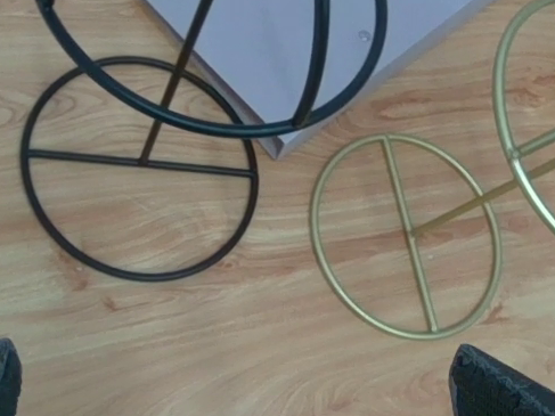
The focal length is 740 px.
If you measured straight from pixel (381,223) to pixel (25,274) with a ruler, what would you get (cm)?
23.1 cm.
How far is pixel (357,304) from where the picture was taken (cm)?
47.0 cm.
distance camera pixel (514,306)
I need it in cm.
51.7 cm.
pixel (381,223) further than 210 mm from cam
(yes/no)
Yes.
